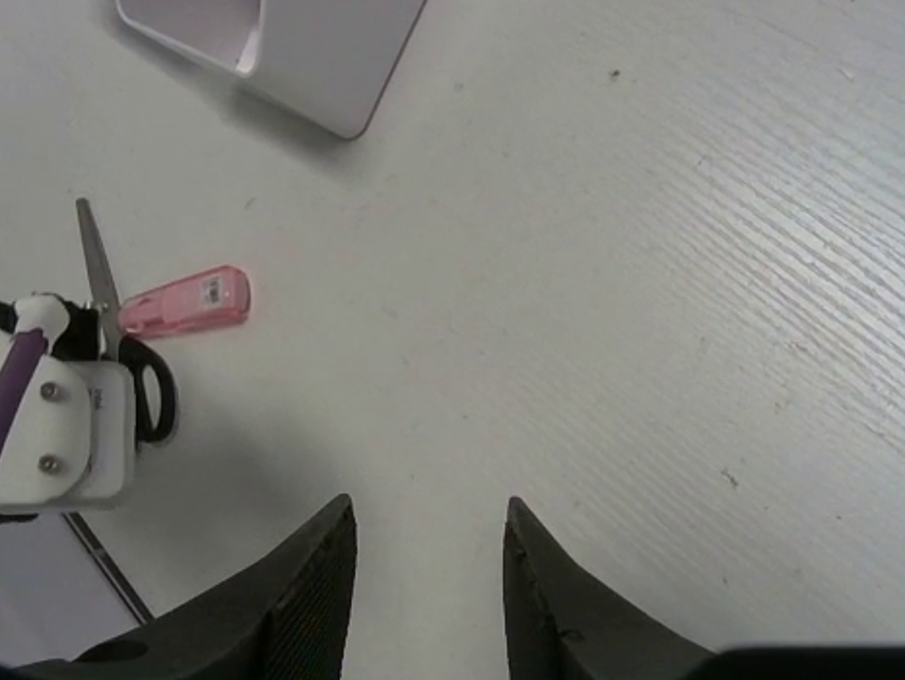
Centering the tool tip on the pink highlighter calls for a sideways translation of 4.6 inches left.
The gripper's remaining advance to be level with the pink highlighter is 7.9 inches.
